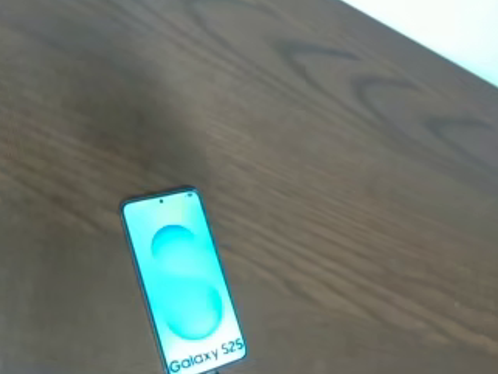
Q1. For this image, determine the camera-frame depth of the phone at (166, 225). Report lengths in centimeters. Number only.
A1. 41

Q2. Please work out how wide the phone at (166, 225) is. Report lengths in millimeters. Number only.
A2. 66

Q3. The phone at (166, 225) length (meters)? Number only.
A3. 0.15

